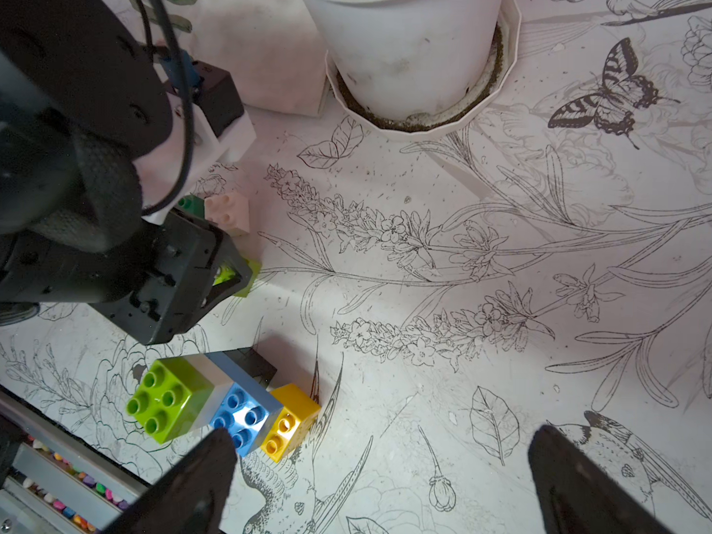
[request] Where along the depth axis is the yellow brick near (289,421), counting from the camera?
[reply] approximately 23.1 centimeters
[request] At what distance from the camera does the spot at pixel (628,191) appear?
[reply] approximately 23.0 centimeters
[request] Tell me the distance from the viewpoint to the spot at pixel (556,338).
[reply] approximately 22.9 centimeters
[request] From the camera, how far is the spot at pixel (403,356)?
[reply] approximately 25.7 centimeters
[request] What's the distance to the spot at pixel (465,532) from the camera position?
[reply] approximately 22.7 centimeters
